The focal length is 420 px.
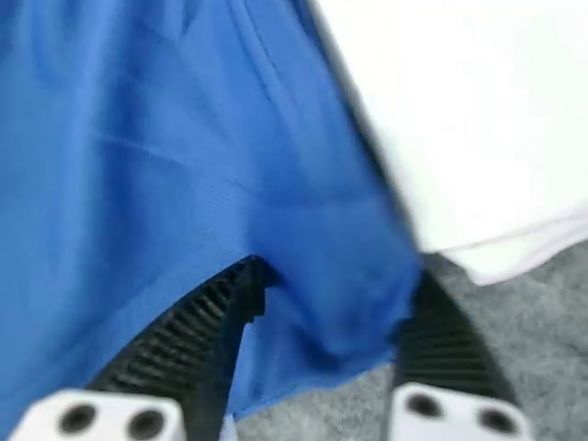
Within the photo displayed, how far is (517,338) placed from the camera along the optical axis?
12.3 centimetres

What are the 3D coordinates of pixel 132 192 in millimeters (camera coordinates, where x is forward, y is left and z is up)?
(128, 48, 7)

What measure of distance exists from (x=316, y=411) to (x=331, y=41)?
0.116 meters

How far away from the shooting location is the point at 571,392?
0.405 feet

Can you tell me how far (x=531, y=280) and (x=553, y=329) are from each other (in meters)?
0.016

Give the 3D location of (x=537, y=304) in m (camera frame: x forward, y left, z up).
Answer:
(0.119, -0.071, -0.025)

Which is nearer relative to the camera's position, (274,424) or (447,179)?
(447,179)

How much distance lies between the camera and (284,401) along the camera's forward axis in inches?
5.67

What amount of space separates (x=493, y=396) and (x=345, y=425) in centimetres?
7.7

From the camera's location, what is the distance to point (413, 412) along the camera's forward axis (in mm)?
75

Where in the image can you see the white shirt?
[469,120]

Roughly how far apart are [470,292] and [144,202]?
10.1cm

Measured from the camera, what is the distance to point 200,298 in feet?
0.355

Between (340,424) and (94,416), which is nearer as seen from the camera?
(94,416)

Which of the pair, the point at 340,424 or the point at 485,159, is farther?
the point at 340,424

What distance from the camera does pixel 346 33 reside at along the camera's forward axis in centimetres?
9.7

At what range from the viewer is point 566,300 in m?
0.117

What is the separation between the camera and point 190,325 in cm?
9.9
